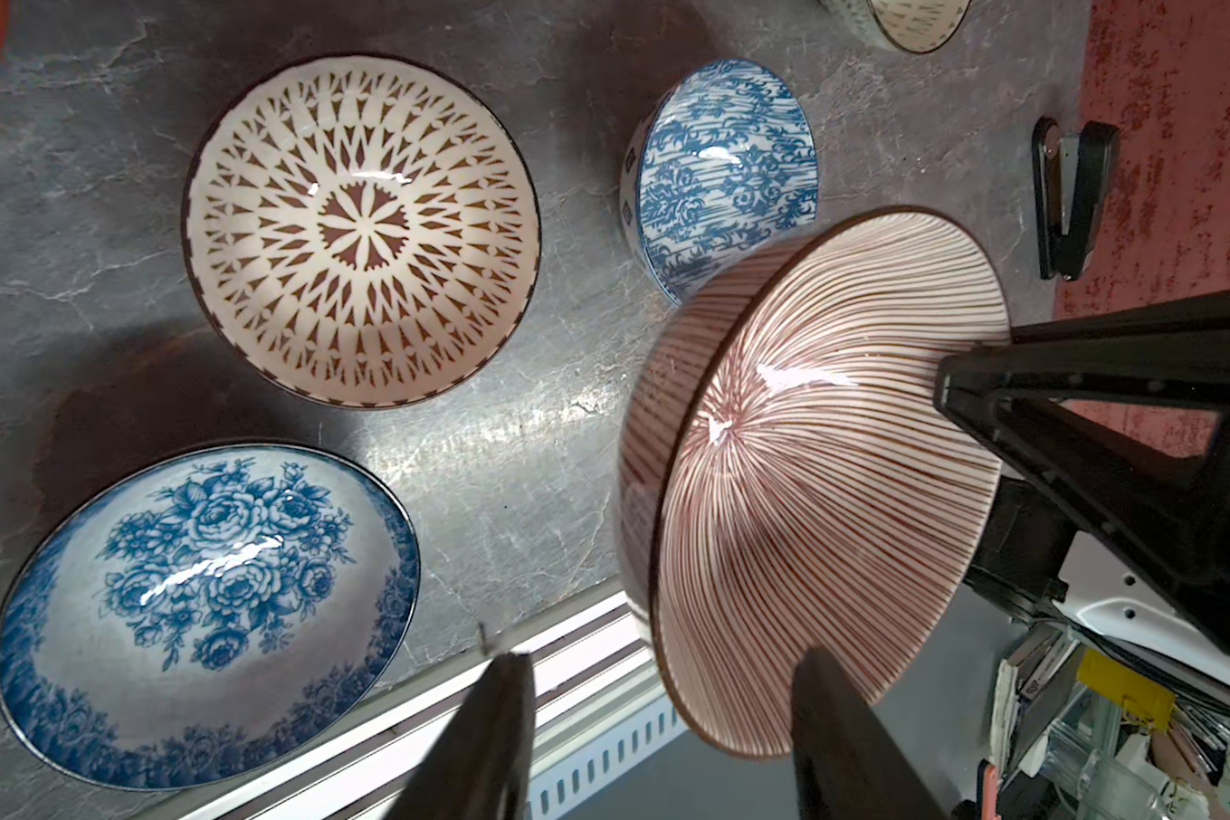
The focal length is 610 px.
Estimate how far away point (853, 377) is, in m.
0.15
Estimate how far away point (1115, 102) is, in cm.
62.6
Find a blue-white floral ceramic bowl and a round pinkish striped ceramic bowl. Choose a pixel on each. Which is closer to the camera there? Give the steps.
Blue-white floral ceramic bowl: at (206, 615), depth ≈ 24.0 cm
Round pinkish striped ceramic bowl: at (804, 490), depth ≈ 15.1 cm
Comparison: 15.1 < 24.0
Answer: round pinkish striped ceramic bowl
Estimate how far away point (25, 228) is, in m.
0.20
